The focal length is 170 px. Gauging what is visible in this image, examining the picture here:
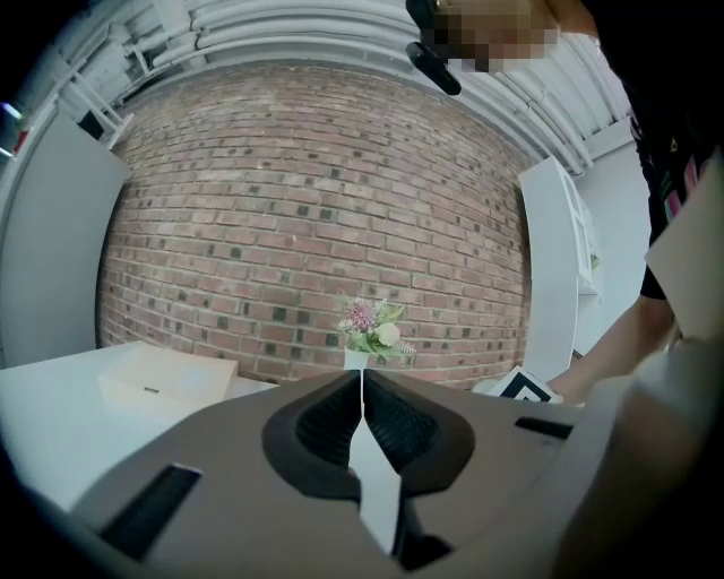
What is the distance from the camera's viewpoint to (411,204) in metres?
0.635

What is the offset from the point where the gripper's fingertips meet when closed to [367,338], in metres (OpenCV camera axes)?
(0.005, 0.047, 0.216)

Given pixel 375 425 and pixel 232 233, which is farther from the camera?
pixel 232 233

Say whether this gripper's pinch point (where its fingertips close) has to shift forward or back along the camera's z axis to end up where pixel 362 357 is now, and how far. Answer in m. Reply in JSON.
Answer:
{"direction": "forward", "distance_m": 0.249}

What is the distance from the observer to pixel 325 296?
0.558 metres

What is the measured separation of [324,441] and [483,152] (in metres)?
1.407

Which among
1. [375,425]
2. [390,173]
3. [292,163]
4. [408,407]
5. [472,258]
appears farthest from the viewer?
[472,258]

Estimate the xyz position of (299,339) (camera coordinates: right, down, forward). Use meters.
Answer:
(-0.202, 0.173, 0.536)

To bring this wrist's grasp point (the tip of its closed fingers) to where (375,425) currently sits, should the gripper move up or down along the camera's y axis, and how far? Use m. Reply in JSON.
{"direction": "down", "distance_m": 0.027}

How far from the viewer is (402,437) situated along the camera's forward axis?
61mm

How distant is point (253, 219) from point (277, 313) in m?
0.341

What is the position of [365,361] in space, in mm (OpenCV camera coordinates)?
(13, 166, 366)

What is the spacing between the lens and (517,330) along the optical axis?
0.732m

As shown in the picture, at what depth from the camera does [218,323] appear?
0.488m

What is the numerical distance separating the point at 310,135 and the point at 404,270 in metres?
0.701

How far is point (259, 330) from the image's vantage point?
513 millimetres

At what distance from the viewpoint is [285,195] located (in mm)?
547

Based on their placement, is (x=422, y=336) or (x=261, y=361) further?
(x=422, y=336)

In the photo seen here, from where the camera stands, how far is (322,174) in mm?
574

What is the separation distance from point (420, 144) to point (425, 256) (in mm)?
587

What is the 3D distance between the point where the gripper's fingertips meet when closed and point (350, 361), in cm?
27.9

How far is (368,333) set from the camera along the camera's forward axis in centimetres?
32.5

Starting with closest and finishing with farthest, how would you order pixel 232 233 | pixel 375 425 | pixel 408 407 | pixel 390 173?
pixel 408 407, pixel 375 425, pixel 232 233, pixel 390 173

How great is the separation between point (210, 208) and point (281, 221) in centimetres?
30.4

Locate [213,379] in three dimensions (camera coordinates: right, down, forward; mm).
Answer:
(-375, 235, 326)

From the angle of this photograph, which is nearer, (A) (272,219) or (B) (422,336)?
(A) (272,219)

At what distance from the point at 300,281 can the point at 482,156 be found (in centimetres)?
124.2
